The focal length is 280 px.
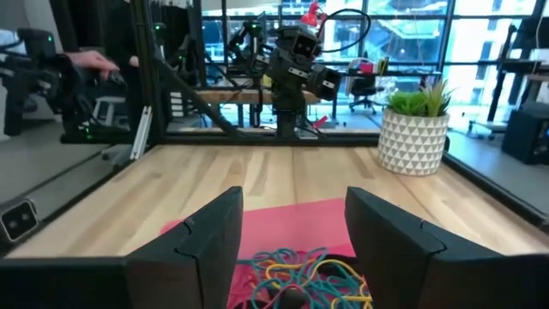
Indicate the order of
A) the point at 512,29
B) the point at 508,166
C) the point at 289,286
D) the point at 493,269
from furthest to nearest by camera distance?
the point at 512,29
the point at 508,166
the point at 289,286
the point at 493,269

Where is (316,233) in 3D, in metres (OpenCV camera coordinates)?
(0.056, 0.106, 0.368)

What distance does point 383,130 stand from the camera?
612 mm

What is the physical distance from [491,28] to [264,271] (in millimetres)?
4943

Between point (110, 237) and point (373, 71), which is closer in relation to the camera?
point (110, 237)

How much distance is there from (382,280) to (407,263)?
0.016 m

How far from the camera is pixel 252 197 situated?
1.641 ft

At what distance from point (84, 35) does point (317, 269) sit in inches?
164.84

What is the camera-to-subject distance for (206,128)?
891 millimetres

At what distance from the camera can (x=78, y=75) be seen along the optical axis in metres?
0.705

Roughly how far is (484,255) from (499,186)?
1.906 ft

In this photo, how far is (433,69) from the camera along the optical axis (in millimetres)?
4063

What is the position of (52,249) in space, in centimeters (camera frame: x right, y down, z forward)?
(-29.1, 12.5, 36.1)

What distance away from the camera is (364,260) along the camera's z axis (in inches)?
3.54

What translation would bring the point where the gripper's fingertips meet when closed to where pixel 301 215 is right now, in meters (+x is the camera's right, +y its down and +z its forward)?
(0.023, 0.060, 0.245)

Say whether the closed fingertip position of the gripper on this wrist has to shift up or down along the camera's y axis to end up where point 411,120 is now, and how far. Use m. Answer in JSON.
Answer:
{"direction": "up", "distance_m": 0.085}

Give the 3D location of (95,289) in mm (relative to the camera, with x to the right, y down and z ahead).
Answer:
(-23, 17, 35)

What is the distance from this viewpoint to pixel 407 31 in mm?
3975

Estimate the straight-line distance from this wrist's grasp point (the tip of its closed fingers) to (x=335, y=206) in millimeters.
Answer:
266

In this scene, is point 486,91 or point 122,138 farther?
point 486,91

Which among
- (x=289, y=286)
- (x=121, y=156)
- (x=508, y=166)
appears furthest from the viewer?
(x=508, y=166)

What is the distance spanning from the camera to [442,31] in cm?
390.3

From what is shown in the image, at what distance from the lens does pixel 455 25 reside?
3.872 meters

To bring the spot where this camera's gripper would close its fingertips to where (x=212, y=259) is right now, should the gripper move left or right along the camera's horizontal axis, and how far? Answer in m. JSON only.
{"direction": "left", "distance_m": 0.026}

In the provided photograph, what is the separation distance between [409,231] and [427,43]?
15.598ft

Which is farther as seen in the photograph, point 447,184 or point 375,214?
point 447,184
